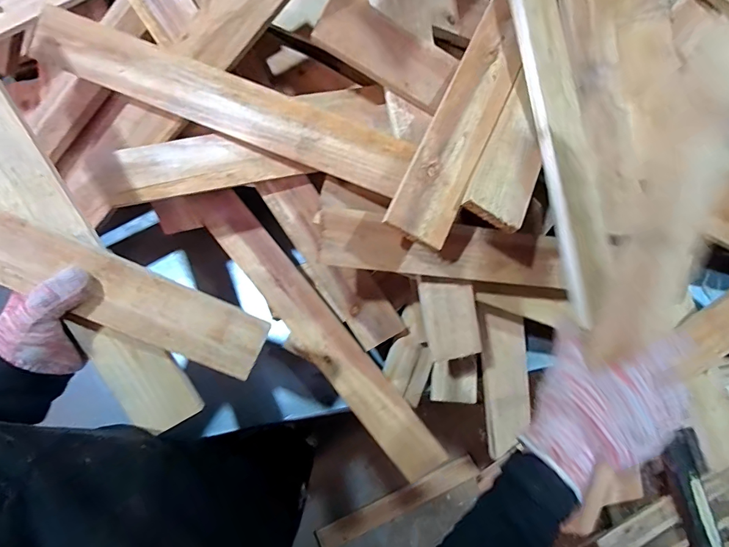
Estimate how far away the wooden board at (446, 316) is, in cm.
47.1
